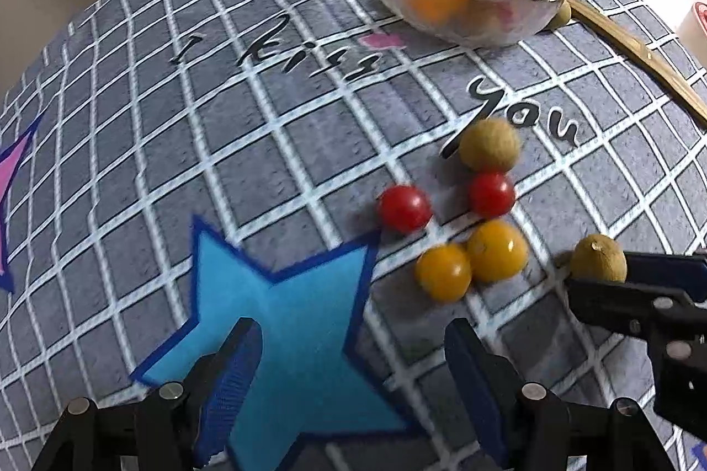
[request] Tell me how far into the scene the yellow cherry tomato at column 442, row 270 sits, measured from the camera. Give it in cm. Digits only.
[reply] 12
[request] How far is the red tomato at column 405, row 210 from me, looking through this camera (cm)? Digits only.
[reply] 13
[request] I need the width of the red tomato at column 405, row 210. Give it in cm. Digits only.
[reply] 2
[request] How much distance lies between the yellow cherry tomato at column 442, row 270 and the red tomato at column 405, row 210, point to point (cm)? Digits only.
[reply] 3
[request] width of the yellow cherry tomato at column 442, row 270 (cm)? Digits only.
[reply] 2
